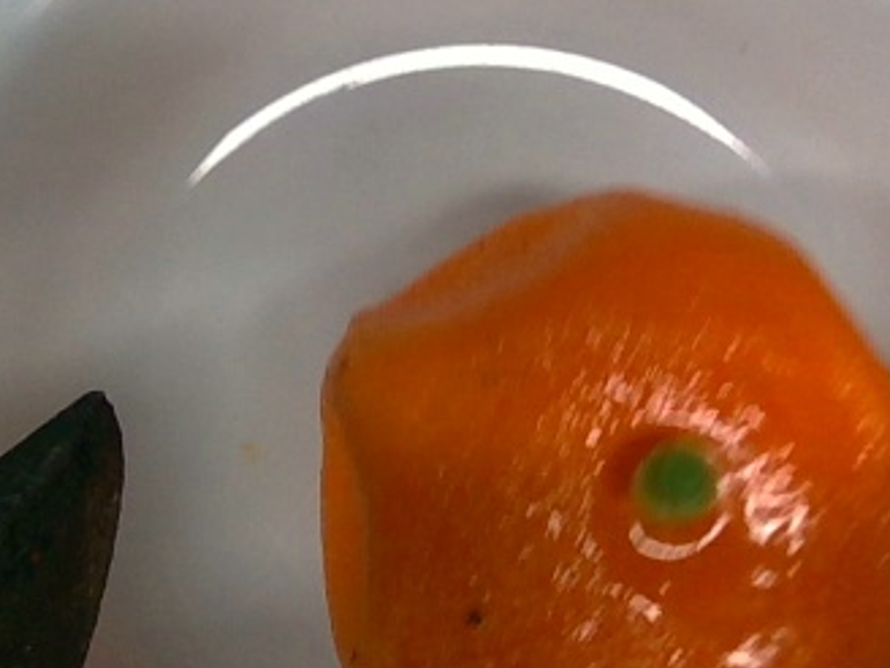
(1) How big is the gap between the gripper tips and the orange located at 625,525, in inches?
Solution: ~0.4 inches
